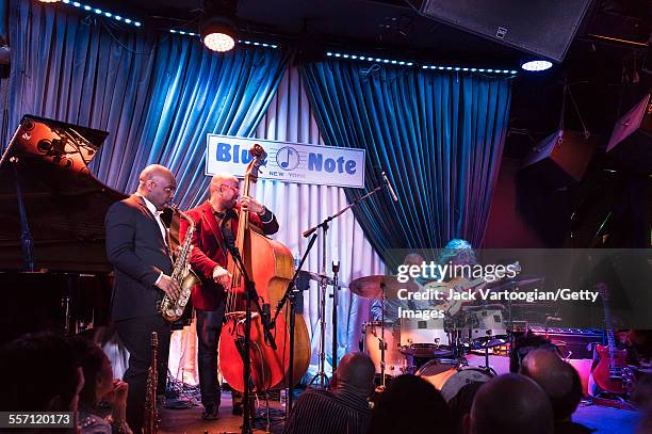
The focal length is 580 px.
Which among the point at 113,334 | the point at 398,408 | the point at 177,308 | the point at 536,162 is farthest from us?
the point at 536,162

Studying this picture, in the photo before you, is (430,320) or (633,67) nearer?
(430,320)

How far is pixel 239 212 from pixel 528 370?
3.23 meters

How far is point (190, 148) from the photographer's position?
687cm

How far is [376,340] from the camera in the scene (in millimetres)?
6453

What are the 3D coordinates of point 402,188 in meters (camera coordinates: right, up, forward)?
(1.01, 0.38, 7.74)

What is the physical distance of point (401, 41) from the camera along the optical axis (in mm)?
7797

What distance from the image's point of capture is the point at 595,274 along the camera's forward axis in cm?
853

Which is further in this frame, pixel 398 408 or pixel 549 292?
pixel 549 292

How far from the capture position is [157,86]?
682 centimetres

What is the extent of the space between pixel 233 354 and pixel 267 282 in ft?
2.07

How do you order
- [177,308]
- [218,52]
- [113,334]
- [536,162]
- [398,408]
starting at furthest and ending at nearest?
1. [536,162]
2. [218,52]
3. [113,334]
4. [177,308]
5. [398,408]

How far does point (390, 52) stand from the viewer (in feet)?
25.6

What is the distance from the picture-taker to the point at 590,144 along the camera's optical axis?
26.3ft

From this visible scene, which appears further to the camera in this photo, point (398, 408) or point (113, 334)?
point (113, 334)

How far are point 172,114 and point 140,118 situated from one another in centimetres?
37

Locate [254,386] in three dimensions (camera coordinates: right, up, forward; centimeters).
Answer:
(-56, -131, 452)

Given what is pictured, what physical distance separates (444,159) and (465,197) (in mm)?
592

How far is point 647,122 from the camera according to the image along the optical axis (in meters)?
6.63

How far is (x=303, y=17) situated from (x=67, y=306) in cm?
485

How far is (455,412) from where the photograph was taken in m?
2.61

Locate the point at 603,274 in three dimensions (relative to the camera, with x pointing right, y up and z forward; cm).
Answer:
(403, -84, 846)

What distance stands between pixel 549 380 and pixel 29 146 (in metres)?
3.63
